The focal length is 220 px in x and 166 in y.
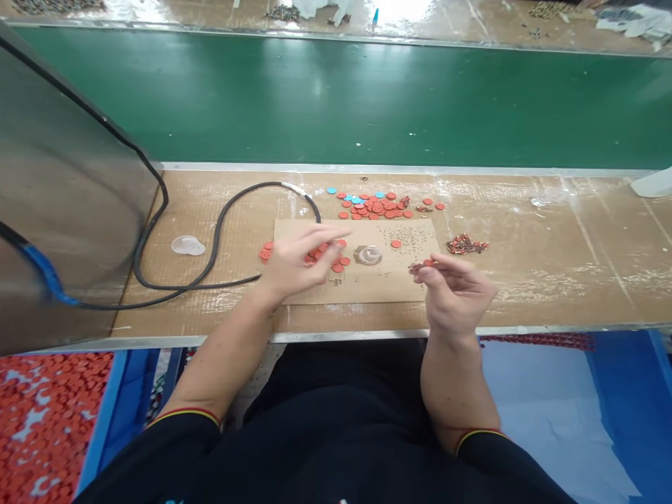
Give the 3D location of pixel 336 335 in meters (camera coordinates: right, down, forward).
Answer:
(0.001, 0.167, 0.332)

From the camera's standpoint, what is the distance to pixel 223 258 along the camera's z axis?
36.1 cm

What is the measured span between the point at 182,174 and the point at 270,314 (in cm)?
38.8

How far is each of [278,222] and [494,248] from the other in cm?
39.5

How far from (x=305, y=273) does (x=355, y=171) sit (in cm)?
33.0

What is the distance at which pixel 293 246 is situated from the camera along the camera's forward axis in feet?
0.73

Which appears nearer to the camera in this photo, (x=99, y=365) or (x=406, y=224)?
(x=406, y=224)

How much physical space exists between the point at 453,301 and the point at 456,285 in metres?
0.04

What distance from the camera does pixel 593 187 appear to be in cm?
49.0

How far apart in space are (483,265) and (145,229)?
0.59 m

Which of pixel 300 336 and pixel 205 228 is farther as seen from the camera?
pixel 205 228

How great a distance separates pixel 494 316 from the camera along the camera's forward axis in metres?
0.36

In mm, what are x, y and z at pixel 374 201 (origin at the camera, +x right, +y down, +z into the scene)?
(72, -124, 415)

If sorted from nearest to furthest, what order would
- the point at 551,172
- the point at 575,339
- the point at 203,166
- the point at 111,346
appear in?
the point at 111,346
the point at 203,166
the point at 551,172
the point at 575,339

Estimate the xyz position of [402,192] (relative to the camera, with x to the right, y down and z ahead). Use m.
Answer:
(0.128, -0.153, 0.434)

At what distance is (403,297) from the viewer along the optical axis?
0.36 metres

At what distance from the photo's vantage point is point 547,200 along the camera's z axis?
0.46m

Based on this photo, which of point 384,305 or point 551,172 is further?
point 551,172

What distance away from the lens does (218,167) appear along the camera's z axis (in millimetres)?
420

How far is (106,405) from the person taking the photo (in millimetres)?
357

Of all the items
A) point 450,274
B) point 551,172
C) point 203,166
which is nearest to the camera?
point 450,274

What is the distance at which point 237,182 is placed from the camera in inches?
16.16

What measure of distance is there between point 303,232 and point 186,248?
22.4 centimetres
